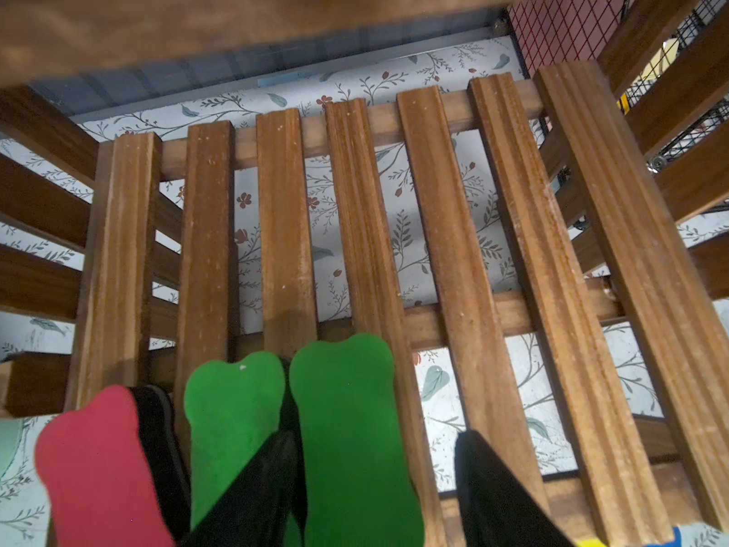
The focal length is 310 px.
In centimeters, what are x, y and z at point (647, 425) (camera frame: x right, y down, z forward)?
(12.3, 6.2, 13.0)

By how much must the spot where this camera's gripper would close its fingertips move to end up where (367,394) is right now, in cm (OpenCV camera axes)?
(-0.1, -1.0, 1.3)

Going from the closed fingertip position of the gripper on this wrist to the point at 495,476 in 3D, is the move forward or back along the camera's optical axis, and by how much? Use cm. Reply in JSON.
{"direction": "back", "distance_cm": 2.3}

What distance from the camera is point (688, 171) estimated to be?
5.15 inches

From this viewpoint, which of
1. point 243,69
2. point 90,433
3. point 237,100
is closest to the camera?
point 90,433

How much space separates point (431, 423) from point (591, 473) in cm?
15.5

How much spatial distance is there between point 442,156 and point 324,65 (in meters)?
0.307

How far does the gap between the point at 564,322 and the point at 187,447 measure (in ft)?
0.540

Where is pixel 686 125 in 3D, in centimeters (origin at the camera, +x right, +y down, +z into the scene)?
(14.3, -6.2, 13.3)

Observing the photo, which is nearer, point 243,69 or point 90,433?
point 90,433

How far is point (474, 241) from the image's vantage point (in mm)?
141

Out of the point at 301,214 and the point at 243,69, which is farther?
the point at 243,69

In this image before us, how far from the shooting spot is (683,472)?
0.384 feet

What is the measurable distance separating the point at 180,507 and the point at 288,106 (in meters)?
0.367

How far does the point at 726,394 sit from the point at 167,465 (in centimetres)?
21.8

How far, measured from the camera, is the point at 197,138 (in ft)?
0.558

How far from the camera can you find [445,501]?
0.120 metres

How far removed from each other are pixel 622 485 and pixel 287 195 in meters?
0.179

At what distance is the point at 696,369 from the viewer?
0.121 meters

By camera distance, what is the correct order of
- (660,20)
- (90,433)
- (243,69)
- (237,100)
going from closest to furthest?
(90,433) → (660,20) → (237,100) → (243,69)

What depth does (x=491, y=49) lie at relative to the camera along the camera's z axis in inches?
14.45

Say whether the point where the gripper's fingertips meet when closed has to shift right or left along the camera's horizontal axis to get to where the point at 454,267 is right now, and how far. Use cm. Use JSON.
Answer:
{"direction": "right", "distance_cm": 3.9}

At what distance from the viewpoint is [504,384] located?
0.124 metres

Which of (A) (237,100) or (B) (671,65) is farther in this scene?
(A) (237,100)

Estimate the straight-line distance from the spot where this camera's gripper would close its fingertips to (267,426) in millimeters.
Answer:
38

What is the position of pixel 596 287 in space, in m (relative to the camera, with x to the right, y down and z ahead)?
(0.110, 0.006, 0.143)

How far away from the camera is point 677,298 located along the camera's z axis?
0.422 ft
